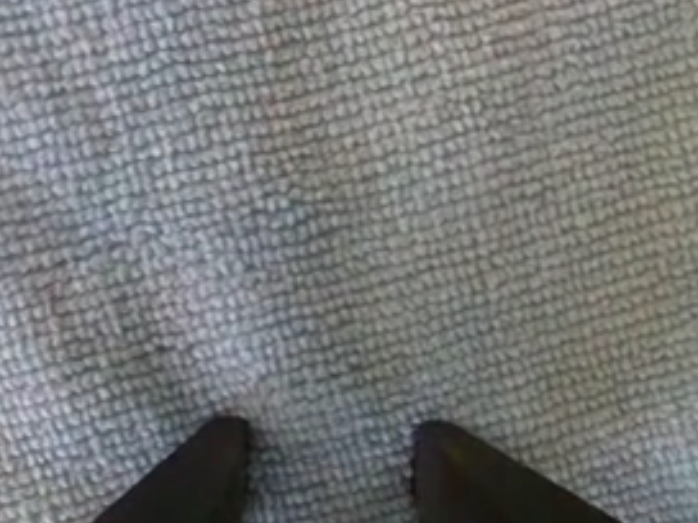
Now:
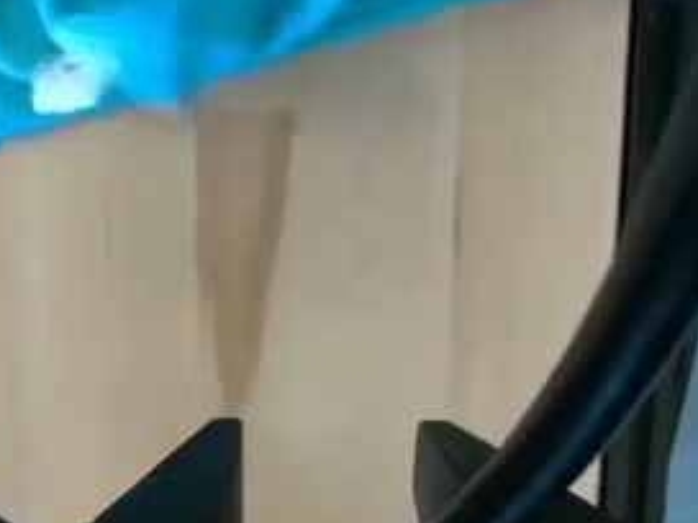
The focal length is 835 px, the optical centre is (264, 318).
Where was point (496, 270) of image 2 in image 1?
out of view
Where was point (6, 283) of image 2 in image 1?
out of view
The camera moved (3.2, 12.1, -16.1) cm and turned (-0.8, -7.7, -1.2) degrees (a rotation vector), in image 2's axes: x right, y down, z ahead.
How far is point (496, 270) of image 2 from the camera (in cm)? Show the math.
Match in image 1: out of view, so can't triangulate
Depth by eye ≈ 27.1 cm
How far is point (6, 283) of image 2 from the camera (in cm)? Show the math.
Match in image 1: out of view, so can't triangulate
Depth by eye ≈ 27.8 cm
